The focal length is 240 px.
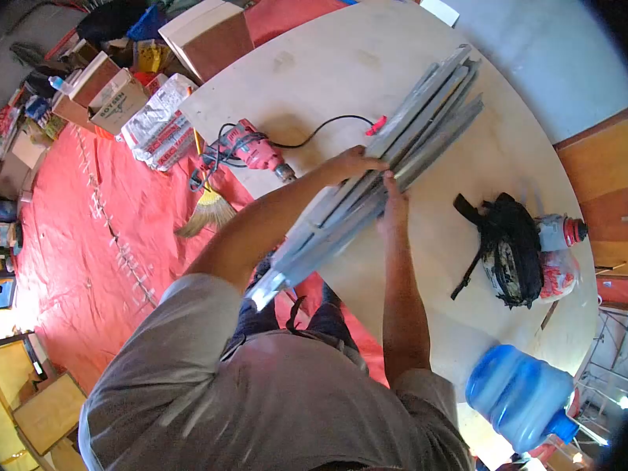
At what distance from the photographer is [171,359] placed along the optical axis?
0.524 ft

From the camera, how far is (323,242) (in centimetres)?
50.4

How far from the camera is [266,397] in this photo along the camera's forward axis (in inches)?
7.51

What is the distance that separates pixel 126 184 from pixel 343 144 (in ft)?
5.47

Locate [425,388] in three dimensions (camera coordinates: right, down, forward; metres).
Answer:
(0.169, 0.222, 0.275)

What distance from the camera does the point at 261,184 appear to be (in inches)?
24.17

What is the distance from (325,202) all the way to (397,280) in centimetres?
21.8

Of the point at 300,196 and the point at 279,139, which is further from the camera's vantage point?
the point at 279,139

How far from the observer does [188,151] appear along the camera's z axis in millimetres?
1366

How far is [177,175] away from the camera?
54.33 inches

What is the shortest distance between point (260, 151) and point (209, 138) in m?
0.21

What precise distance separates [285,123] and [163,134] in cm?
103.0

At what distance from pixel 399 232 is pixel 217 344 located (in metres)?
0.38

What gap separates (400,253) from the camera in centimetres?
44.9

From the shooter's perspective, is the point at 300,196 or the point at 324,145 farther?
the point at 324,145

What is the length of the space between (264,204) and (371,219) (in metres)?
0.26

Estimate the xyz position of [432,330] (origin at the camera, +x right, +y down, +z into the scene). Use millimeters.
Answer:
(354, 274, 611)

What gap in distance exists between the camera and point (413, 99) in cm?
48.8

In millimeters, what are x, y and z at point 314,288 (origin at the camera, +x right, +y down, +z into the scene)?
(5, 297, 1350)

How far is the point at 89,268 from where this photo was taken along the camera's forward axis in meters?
1.29
